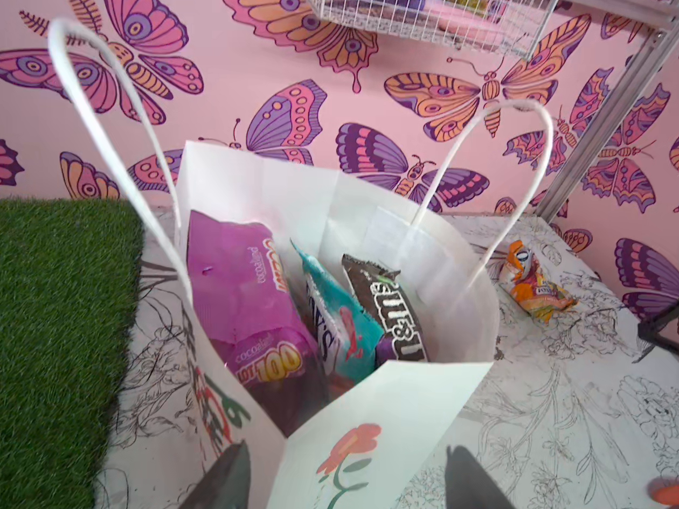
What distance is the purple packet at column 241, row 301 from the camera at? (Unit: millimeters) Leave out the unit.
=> 230
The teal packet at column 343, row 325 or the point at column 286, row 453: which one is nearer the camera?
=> point at column 286, row 453
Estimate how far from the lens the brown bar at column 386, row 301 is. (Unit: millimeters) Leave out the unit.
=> 257
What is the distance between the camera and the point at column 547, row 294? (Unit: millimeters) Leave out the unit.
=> 580
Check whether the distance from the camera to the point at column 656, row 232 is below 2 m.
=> yep
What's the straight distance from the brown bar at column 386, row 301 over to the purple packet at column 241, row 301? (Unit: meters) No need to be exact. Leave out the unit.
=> 0.10
